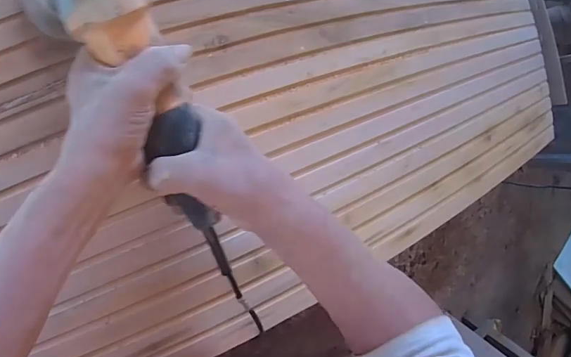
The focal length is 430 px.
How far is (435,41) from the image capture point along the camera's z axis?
2.061 feet

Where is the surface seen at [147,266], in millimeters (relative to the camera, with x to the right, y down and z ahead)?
(-143, 92, 427)

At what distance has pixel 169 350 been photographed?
1.434ft

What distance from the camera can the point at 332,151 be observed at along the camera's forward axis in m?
0.54

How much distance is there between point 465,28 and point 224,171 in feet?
1.87

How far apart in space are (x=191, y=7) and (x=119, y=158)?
8.61 inches

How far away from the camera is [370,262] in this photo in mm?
336

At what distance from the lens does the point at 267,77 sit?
1.580 ft

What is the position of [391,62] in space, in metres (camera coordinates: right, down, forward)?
(0.154, -0.159, 0.578)

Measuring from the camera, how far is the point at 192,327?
0.45 m

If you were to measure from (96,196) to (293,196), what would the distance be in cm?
14.8

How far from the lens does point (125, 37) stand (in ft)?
0.99

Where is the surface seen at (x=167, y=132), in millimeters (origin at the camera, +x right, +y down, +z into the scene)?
(-90, -36, 326)

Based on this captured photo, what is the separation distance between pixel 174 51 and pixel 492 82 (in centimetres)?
62.9

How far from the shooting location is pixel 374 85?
56.6cm

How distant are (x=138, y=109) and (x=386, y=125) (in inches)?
14.89

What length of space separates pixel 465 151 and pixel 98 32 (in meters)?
0.59

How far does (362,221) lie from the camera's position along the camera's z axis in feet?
1.87
